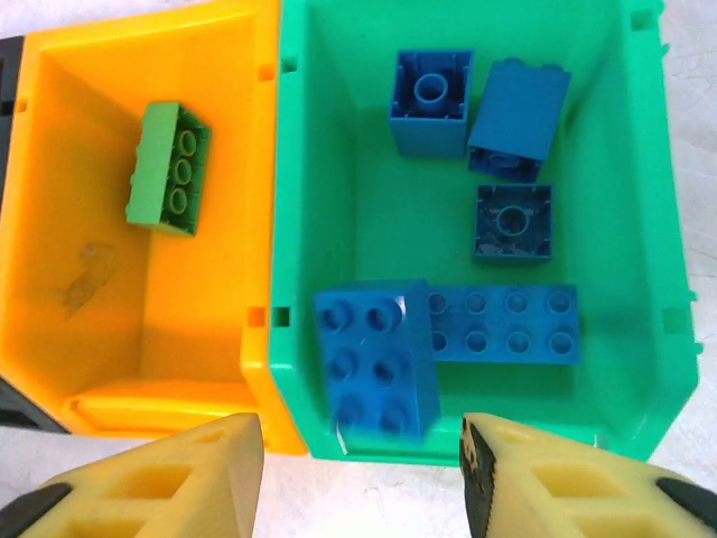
**Question:** Pushing the green lego at pixel (168,178) over toward the blue lego at pixel (511,137): right or left, camera view?
**Answer:** right

**Question:** Would turning the camera right swing it away from or toward the green lego at pixel (168,178)?
**Answer:** away from

**Question:** Suppose the image is cut down the middle and the two halves trade places. Would the blue lego at pixel (511,137) then sit in the left-hand half?
**Answer:** yes

**Question:** Leaving out the nearer of the blue brick at pixel (374,324) and the green lego at pixel (168,178) to the camera, is the green lego at pixel (168,178) the one left?
**Answer:** yes

**Question:** If both were identical tools, which would look smaller to this wrist camera, the blue brick at pixel (374,324) or the green lego at pixel (168,178)?
**Answer:** the green lego

**Question:** Compared with the blue lego at pixel (511,137), does the blue brick at pixel (374,324) have more room between it and the photo's top edge?
**Answer:** yes

